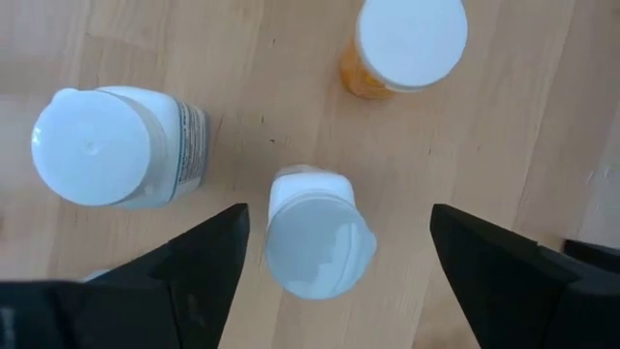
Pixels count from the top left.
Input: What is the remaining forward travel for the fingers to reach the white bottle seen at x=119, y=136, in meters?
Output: 0.005
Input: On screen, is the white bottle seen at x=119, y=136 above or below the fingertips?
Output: above
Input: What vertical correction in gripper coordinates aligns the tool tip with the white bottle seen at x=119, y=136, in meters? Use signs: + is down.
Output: -0.031
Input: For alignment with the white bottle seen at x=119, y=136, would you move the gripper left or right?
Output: left
